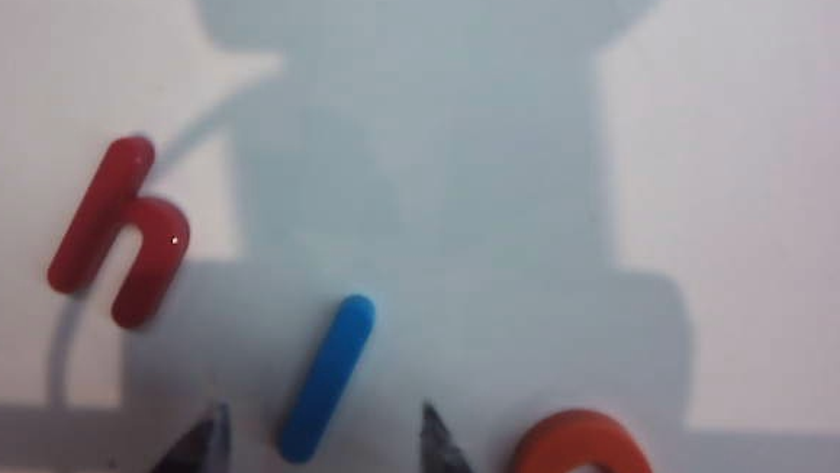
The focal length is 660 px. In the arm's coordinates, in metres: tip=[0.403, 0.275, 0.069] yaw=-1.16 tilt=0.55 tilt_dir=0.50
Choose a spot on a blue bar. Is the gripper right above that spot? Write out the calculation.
Blue bar: at (327, 375)
Spot straight below the gripper: (345, 362)
Offset right in the picture ≈ -0.003 m
Offset up in the picture ≈ -0.003 m
Picture right, in the arm's axes = (cos(yaw), sin(yaw)) = (cos(-1.16), sin(-1.16)) = (0.399, -0.917)
Picture up, in the arm's axes = (-sin(yaw), cos(yaw)) = (0.917, 0.399)
Move = offset right × picture right + offset up × picture up = -0.003 × (0.399, -0.917) + (-0.003) × (0.917, 0.399) = (-0.004, 0.002) m
Target = tip + move = (0.403, 0.275) + (-0.004, 0.002) = (0.399, 0.277) m
Length of the move = √((-0.004)² + 0.002²) = 0.004 m
Lined up (within 0.02 m)? 0.004 < 0.02, so yes
